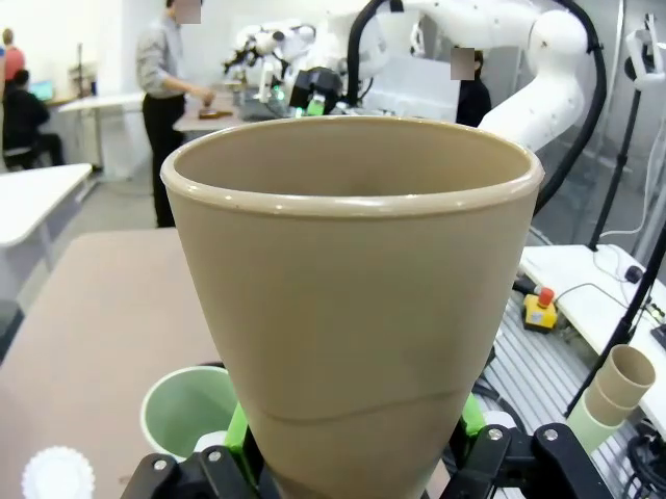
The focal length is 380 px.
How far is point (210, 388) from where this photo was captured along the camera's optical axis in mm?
282

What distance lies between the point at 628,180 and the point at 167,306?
2967 millimetres

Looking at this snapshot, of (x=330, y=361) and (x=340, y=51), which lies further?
(x=340, y=51)

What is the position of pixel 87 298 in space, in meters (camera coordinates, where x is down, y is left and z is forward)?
(0.074, 0.416, 0.555)

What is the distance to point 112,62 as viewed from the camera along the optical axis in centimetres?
279.6

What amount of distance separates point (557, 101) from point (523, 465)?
65.6 cm

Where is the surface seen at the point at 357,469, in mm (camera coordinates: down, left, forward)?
(53, -7, 84)

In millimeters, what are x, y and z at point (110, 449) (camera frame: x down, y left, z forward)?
(221, 251, 341)

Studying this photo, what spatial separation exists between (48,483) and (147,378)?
201 millimetres

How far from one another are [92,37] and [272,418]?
4601 mm

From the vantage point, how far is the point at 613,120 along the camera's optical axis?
2185 mm

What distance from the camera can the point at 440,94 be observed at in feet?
6.178

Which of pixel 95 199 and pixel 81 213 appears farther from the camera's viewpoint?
pixel 95 199

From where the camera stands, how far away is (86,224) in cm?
253.0

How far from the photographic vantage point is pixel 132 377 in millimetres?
438

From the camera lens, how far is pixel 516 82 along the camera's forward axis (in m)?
3.118

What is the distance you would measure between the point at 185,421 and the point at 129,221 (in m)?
2.755

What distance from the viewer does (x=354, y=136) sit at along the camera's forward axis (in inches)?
4.47

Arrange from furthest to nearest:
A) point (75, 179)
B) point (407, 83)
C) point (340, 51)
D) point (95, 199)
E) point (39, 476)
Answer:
1. point (95, 199)
2. point (407, 83)
3. point (75, 179)
4. point (340, 51)
5. point (39, 476)

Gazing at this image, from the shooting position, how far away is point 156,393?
0.252m

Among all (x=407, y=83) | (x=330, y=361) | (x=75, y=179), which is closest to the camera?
(x=330, y=361)

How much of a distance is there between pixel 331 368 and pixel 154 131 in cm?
235.7

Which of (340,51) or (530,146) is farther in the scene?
(340,51)
